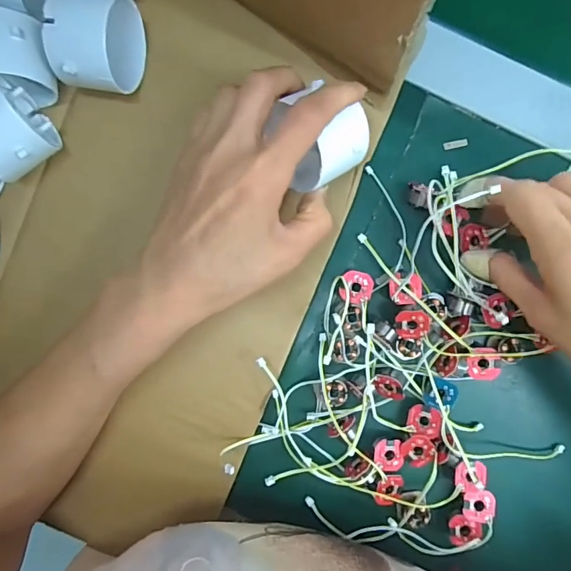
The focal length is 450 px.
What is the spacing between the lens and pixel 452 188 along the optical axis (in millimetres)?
265

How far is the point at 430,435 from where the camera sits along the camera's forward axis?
0.27 metres

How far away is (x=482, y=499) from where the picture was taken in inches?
10.89

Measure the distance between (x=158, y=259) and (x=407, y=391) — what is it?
17.1cm

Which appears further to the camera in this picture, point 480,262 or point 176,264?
point 480,262

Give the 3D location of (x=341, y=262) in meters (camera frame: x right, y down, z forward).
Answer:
(0.035, -0.015, 0.281)

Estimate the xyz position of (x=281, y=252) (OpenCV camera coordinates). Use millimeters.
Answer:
(-2, -16, 221)

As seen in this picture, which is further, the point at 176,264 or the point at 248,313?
the point at 248,313

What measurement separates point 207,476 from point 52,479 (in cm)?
8.9

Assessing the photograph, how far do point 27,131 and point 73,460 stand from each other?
0.18 meters

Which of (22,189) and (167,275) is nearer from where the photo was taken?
(167,275)

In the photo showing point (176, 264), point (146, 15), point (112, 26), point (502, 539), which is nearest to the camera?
point (176, 264)

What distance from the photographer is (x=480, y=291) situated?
268 millimetres

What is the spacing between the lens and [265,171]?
0.20 metres

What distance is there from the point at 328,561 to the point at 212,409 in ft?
0.35

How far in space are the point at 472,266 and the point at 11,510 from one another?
0.938 feet

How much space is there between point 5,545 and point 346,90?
0.29 metres

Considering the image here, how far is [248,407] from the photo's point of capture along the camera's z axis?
27.7 centimetres

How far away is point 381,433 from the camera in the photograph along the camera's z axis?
0.28 meters

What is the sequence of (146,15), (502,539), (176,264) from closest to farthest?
(176,264), (146,15), (502,539)

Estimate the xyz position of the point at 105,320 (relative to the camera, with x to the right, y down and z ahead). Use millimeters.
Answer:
(-89, 17, 221)

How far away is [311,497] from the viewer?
0.29 m

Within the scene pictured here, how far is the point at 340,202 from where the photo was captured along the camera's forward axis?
0.903 ft
